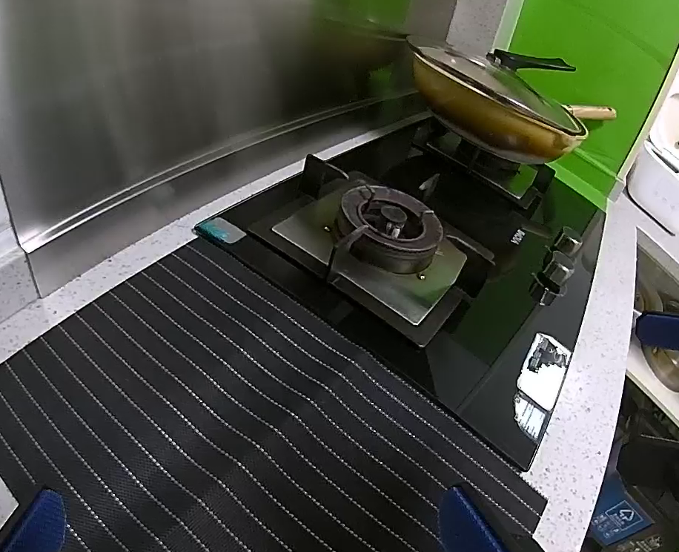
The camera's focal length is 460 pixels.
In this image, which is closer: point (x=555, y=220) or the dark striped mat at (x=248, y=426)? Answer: the dark striped mat at (x=248, y=426)
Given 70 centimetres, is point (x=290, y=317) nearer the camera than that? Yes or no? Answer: yes
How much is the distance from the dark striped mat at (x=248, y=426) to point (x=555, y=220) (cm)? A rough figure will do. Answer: 65 centimetres
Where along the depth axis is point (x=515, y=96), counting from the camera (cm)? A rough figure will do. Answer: 67 centimetres
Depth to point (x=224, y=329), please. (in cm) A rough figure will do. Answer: 39 centimetres
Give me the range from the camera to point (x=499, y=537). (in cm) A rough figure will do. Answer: 8 centimetres
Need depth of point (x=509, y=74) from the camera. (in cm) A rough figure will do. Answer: 69 centimetres
